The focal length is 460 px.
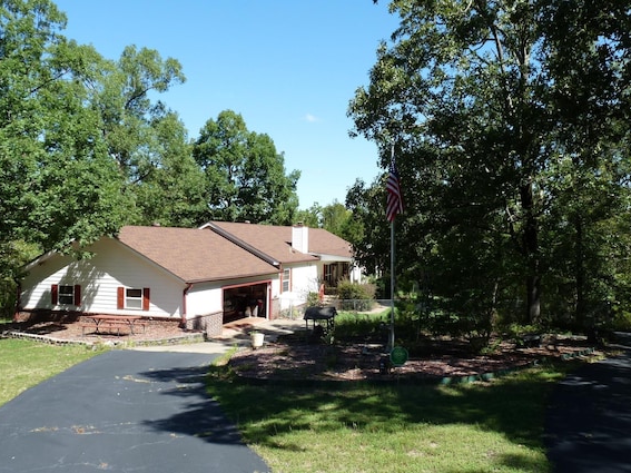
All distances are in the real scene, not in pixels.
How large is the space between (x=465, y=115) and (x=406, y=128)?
2373mm

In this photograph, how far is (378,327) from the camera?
20.4m

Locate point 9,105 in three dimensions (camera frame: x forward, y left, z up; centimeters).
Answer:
(1842, 1199, 515)

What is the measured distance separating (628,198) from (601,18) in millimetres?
6968

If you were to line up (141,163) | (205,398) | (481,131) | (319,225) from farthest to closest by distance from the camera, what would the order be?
(319,225)
(141,163)
(481,131)
(205,398)

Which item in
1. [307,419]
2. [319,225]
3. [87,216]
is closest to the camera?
[307,419]

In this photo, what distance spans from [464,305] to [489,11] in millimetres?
9031

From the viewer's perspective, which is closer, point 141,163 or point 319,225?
point 141,163

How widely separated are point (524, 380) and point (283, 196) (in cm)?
4010

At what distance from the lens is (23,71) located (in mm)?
20426

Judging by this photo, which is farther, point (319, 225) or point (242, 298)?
point (319, 225)

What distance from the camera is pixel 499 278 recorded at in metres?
14.2

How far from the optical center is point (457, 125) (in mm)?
14770

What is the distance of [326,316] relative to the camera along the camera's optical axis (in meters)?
19.0

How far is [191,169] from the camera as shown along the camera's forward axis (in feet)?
131

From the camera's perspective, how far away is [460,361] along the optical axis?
13.0m

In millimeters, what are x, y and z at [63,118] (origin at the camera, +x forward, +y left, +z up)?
(19573, 10495, 4926)

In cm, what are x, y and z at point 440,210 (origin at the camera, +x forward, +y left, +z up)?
(1617, -440, 90)

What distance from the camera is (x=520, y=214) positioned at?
15700 mm

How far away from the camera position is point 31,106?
1877cm

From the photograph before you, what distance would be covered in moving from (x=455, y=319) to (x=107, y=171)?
16238mm

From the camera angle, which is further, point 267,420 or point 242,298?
point 242,298

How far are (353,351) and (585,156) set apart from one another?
928 centimetres
